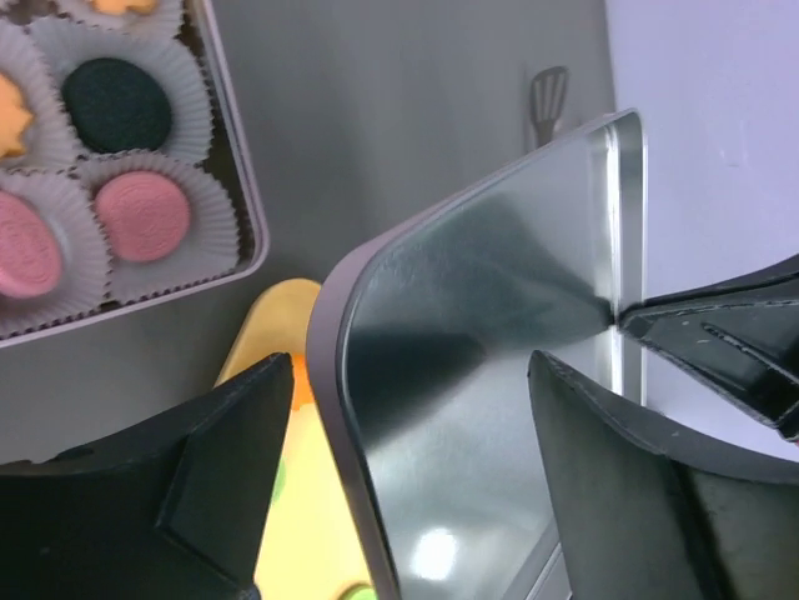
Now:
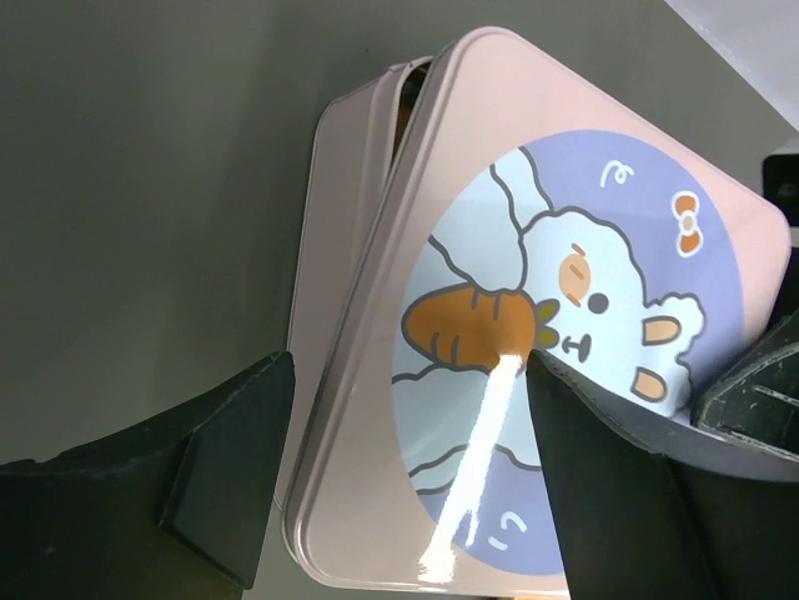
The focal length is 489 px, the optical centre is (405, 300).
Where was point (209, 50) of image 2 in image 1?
out of view
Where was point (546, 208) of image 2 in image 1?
out of view
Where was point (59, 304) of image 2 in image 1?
out of view
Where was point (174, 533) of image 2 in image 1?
on the gripper
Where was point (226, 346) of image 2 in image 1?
out of view
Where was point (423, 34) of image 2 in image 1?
out of view
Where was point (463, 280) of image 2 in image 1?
out of view
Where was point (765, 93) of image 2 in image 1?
out of view
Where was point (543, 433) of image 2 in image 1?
on the gripper
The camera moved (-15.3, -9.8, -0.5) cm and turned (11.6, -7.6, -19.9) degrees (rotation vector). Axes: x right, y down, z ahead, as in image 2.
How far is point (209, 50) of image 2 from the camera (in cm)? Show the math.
Match in image 1: out of view, so can't triangulate
Depth ≈ 17.2 cm
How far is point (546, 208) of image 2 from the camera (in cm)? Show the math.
Match in image 1: out of view, so can't triangulate
Depth ≈ 15.8 cm
